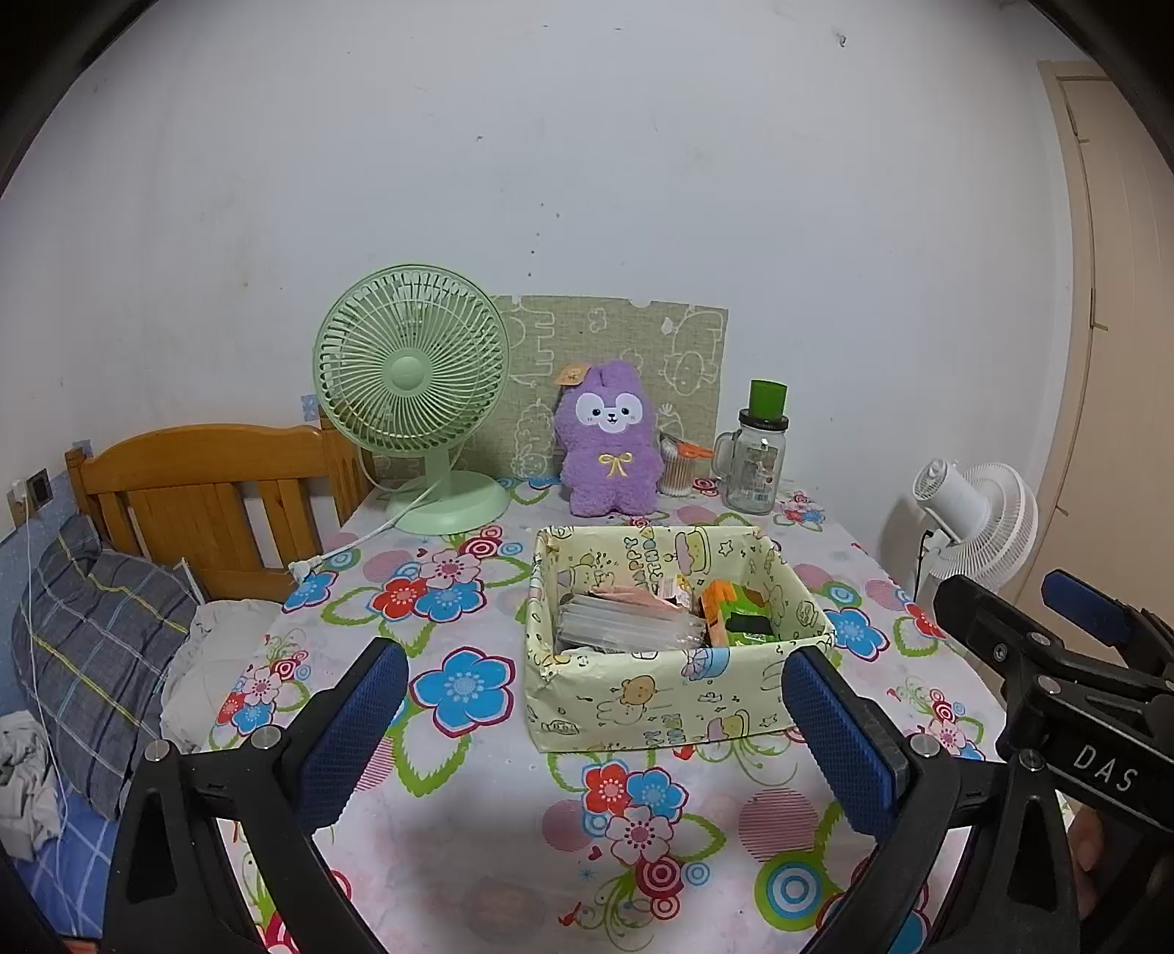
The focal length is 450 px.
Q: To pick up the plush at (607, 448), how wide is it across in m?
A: 0.130 m wide.
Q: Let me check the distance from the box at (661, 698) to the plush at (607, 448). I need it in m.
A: Straight line: 0.386 m.
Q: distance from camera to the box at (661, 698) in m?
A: 0.244 m.
